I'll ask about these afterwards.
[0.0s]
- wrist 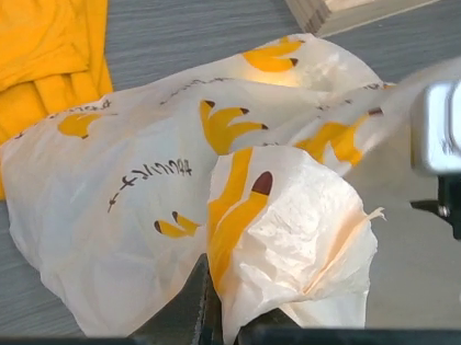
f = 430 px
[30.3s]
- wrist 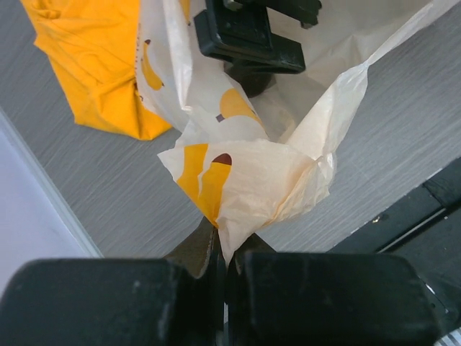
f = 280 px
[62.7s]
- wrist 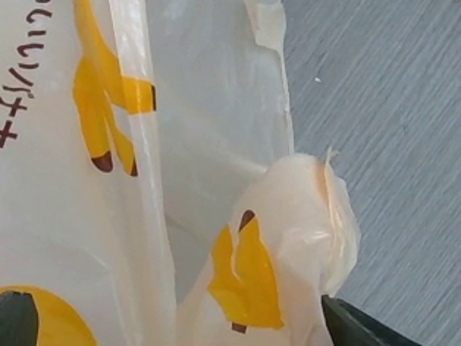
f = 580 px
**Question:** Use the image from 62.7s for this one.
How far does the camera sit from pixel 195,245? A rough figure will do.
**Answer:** Around 33 cm.

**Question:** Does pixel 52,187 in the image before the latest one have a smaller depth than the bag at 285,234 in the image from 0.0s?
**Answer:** Nope.

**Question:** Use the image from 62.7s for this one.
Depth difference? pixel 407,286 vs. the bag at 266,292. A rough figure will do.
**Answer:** Around 19 cm.

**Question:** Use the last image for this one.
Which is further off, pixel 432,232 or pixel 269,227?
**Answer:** Pixel 432,232.

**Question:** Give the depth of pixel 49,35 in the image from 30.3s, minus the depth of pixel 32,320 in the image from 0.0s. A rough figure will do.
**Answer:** 9 cm.

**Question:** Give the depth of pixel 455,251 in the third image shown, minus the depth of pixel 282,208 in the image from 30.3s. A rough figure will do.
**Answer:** 23 cm.

